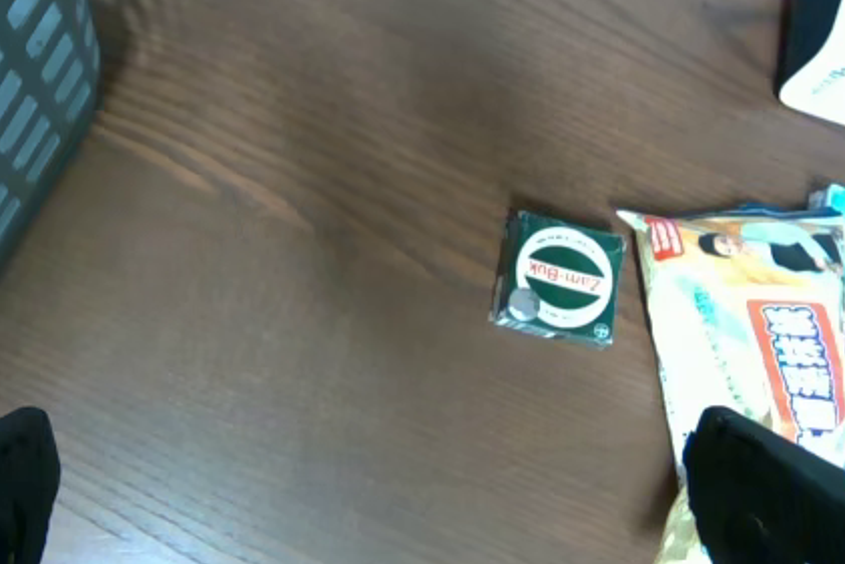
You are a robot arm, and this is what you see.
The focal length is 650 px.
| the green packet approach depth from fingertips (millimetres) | 242 |
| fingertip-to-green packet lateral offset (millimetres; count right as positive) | 106 |
